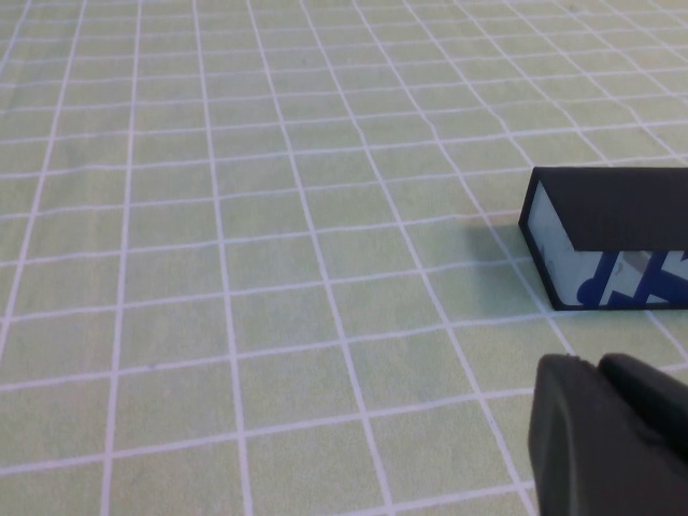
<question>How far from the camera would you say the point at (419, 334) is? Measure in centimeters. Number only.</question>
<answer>28.9</answer>
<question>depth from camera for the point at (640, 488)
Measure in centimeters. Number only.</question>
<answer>6.9</answer>
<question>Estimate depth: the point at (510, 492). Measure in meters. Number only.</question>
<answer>0.232</answer>
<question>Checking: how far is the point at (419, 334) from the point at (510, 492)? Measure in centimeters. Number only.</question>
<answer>8.0</answer>
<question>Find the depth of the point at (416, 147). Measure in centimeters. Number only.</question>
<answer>41.4</answer>
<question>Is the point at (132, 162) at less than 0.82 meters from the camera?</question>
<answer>yes</answer>
